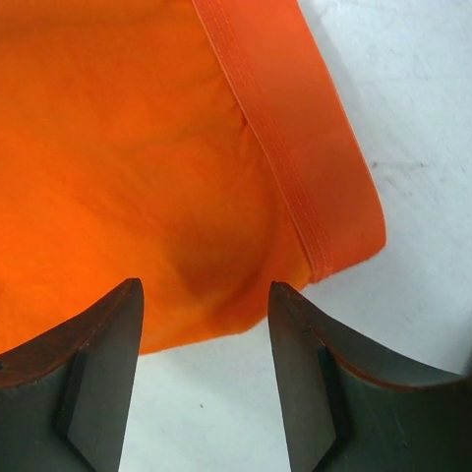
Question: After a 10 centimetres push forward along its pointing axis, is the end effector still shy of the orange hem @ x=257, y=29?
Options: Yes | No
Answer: No

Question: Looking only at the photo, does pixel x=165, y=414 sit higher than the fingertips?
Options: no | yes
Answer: no

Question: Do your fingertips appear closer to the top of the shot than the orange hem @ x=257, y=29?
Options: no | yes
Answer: no

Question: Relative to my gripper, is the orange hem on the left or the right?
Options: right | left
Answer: right

